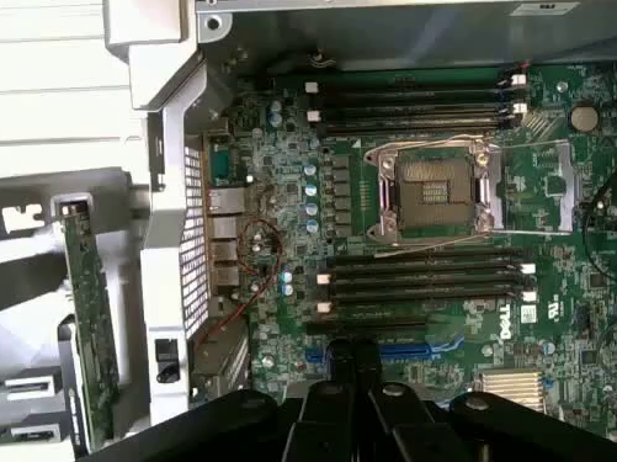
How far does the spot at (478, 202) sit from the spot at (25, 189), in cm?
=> 34.0 cm or so.
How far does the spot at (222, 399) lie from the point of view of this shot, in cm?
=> Roughly 10.5 cm from the viewpoint.
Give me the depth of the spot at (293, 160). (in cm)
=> Approximately 35.5 cm.
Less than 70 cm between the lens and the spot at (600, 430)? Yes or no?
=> yes
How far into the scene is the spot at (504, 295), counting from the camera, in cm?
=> About 35.7 cm.
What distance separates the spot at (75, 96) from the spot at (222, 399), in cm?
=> Around 34.0 cm.
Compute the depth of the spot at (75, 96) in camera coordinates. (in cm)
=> Its depth is about 37.0 cm.
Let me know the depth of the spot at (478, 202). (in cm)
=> I'd say 35.2 cm.
